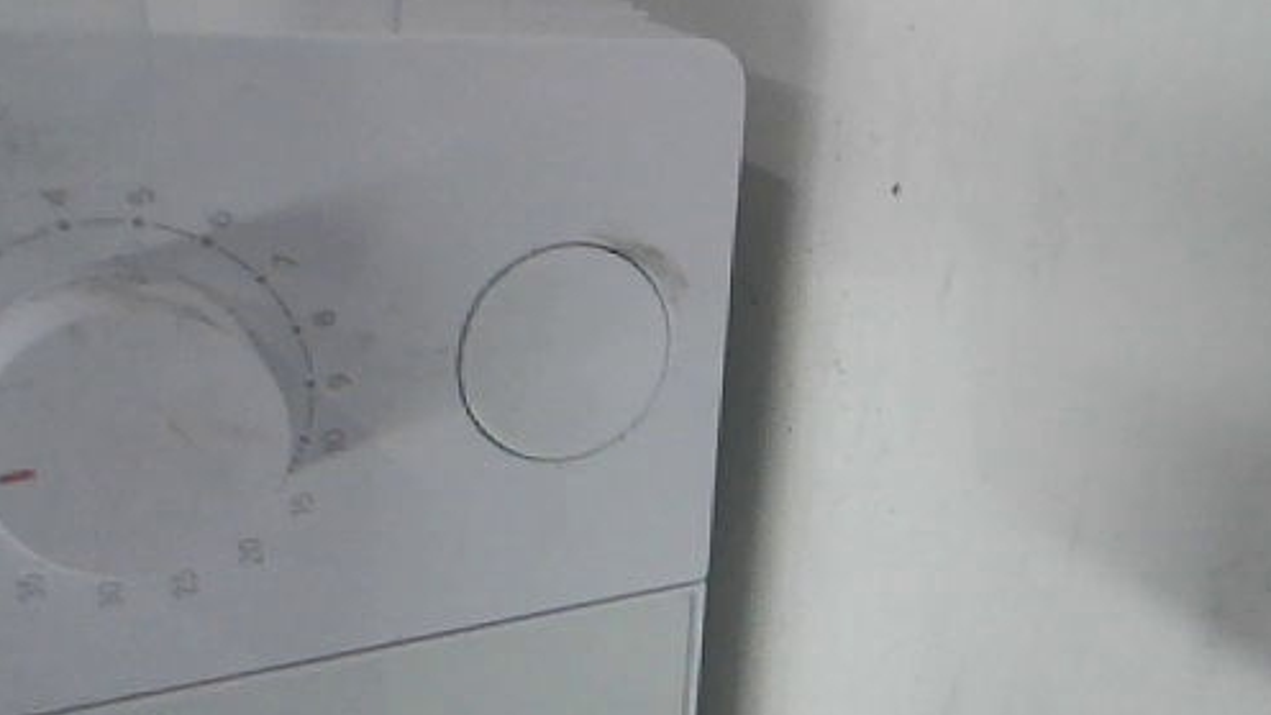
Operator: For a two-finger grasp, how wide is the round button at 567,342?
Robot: 3.4 cm or so.
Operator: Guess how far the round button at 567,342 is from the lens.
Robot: Estimated at 19.7 cm.
